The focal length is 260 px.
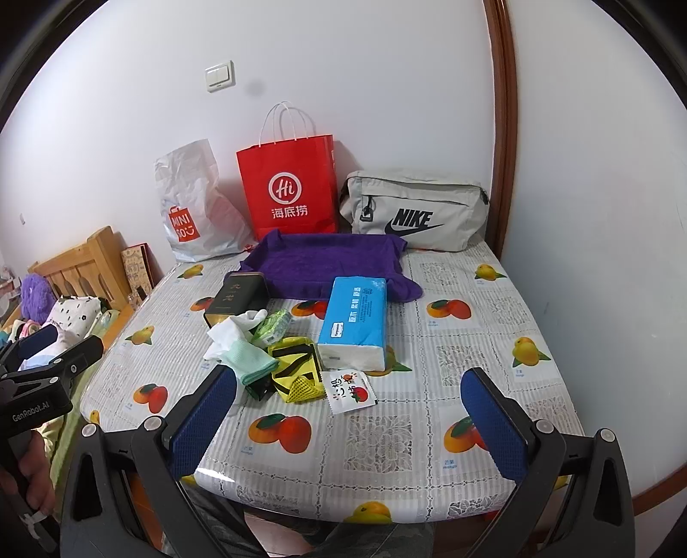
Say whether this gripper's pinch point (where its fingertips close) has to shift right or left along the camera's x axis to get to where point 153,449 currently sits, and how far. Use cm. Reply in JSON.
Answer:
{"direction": "left", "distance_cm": 5.8}

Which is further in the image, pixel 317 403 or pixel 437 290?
pixel 437 290

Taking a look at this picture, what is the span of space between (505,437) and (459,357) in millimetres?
326

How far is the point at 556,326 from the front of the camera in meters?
0.49

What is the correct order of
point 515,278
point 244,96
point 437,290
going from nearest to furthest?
point 437,290
point 244,96
point 515,278

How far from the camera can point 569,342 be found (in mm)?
431

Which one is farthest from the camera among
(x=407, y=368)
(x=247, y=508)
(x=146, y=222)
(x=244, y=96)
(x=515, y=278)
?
(x=146, y=222)

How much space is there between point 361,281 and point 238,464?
334 mm

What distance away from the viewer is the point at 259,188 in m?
0.61

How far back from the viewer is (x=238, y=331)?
339mm

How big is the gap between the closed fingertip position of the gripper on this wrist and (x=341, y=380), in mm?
227

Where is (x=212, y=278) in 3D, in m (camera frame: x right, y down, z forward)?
(-0.341, -0.034, 0.596)

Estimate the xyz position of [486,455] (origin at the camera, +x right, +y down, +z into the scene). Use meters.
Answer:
(0.164, 0.196, 0.240)

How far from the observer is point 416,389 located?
33.3 cm

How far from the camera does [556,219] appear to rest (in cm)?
46.1

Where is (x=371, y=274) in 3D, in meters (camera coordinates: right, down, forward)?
(0.045, -0.036, 0.549)

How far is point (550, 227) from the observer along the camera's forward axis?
0.49 m

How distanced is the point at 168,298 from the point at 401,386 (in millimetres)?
564

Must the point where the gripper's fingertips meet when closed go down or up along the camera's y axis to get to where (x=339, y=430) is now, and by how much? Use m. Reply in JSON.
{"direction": "down", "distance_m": 0.135}

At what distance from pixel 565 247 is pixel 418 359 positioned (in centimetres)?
43.7

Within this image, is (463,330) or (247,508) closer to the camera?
(247,508)

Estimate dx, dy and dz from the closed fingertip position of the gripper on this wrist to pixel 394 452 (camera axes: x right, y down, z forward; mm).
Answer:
(51, 150, 135)

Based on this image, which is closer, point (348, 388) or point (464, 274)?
point (348, 388)

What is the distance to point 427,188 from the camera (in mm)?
581

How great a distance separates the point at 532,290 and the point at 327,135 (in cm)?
68.6

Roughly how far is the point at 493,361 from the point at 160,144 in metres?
1.06

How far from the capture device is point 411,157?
26.25 inches
